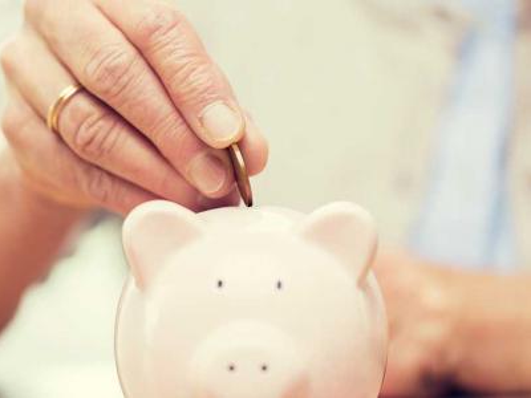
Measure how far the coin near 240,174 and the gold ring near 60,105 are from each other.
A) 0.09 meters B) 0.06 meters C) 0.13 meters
A
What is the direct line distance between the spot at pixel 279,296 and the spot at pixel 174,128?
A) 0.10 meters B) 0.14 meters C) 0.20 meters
A
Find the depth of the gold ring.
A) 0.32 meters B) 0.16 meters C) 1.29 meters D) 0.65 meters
D
